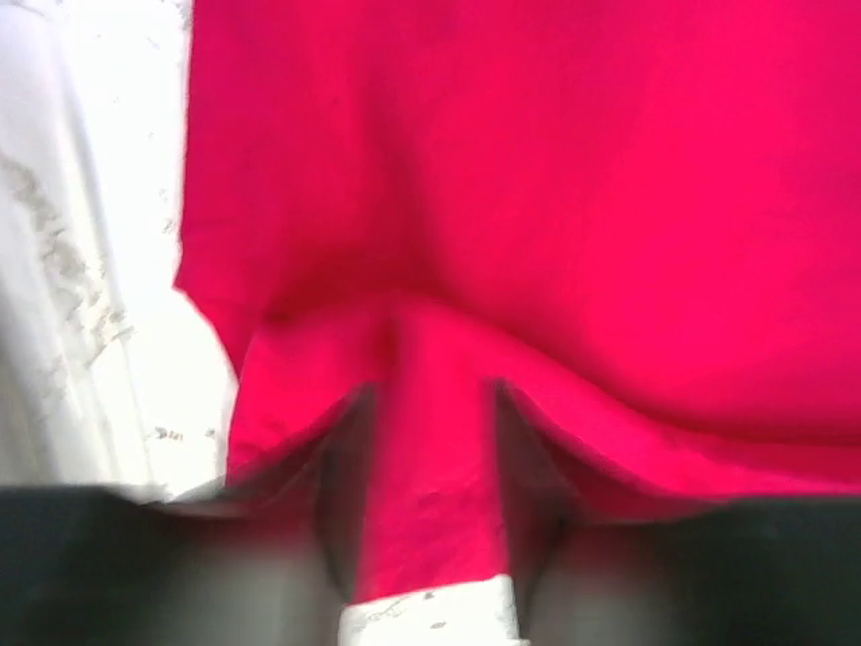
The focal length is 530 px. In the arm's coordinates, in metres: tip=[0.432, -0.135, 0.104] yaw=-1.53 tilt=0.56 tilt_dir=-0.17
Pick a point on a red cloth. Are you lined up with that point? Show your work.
Red cloth: at (589, 202)
Going straight down, the gripper lands at: (408, 304)
Error right in the image ≈ 0.077 m
Error up in the image ≈ 0.042 m
Image right, in the arm's axes = (cos(yaw), sin(yaw)) = (cos(-1.53), sin(-1.53)) = (0.041, -0.999)
Image up, in the arm's axes = (-sin(yaw), cos(yaw)) = (0.999, 0.041)
Move = error right × image right + error up × image up = 0.077 × (0.041, -0.999) + 0.042 × (0.999, 0.041) = (0.045, -0.075) m
New position = tip + move = (0.432, -0.135) + (0.045, -0.075) = (0.477, -0.210) m
Distance to move = √(0.045² + (-0.075)²) = 0.087 m
Lined up (within 0.02 m)? 0.087 ≥ 0.02, so no
